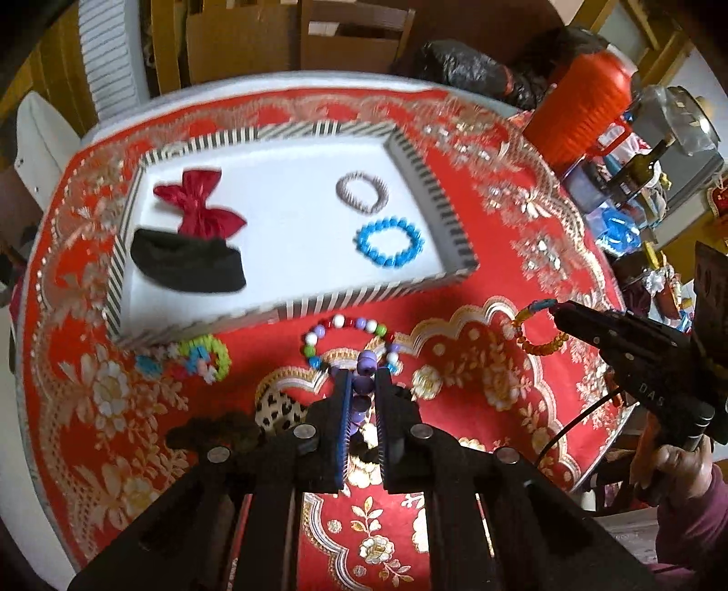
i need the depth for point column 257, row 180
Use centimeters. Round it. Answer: 27 cm.
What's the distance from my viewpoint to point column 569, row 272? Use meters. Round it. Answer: 0.35 m.
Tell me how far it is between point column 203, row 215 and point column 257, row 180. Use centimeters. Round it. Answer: 8 cm.
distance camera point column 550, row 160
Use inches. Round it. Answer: 15 in.
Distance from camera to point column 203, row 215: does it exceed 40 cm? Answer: No.
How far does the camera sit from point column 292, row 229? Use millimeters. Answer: 257 mm.
